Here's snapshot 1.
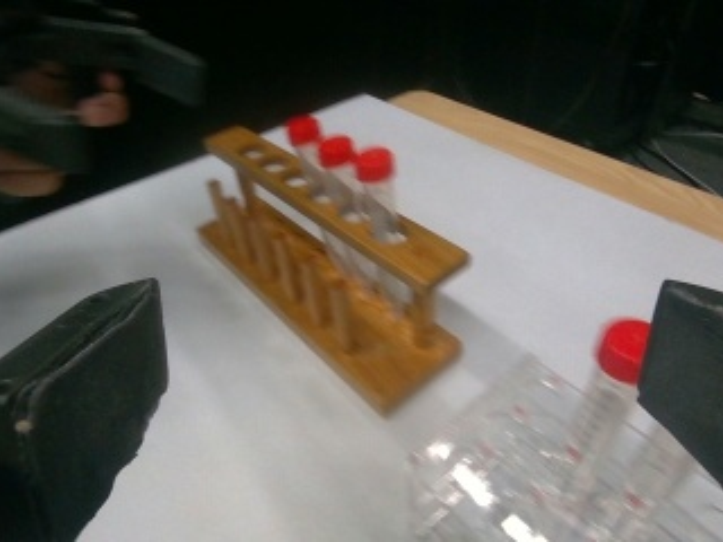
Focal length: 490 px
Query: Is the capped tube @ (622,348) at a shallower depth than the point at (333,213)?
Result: Yes.
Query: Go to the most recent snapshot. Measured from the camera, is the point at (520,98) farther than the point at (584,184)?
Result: Yes.
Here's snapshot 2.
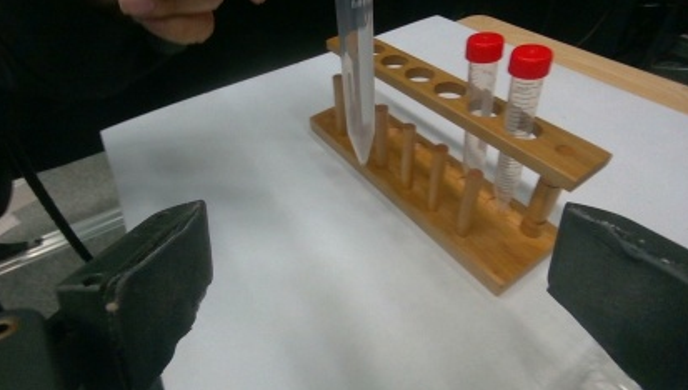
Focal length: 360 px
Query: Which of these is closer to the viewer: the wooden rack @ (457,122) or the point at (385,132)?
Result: The wooden rack @ (457,122).
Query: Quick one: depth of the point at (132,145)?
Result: About 0.384 m.
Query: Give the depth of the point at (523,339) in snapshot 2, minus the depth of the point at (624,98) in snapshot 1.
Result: -1.256 m.
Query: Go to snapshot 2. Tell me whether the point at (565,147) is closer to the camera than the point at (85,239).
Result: Yes.
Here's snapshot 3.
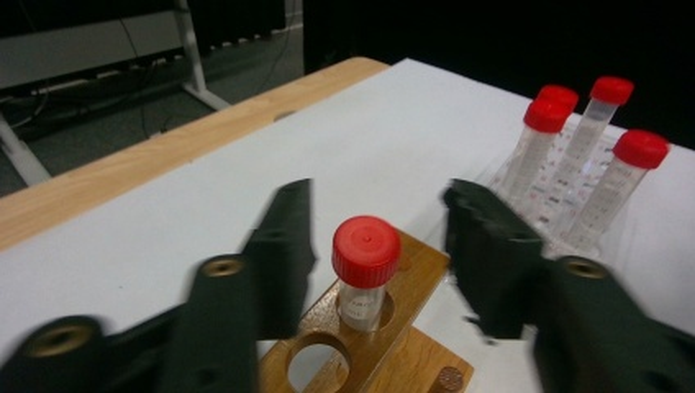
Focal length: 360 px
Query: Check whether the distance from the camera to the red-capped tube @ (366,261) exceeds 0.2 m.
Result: No.
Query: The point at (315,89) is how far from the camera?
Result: About 0.526 m.
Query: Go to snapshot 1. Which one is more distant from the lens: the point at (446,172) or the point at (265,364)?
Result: The point at (446,172).
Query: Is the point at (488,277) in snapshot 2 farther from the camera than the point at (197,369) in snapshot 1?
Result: No.
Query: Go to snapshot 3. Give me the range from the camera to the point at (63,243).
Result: About 0.262 m.
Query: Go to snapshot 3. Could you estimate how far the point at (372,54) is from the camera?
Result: About 1.343 m.
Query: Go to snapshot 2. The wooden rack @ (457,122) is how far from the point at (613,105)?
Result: About 0.245 m.
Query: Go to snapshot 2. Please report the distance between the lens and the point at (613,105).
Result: About 0.372 m.
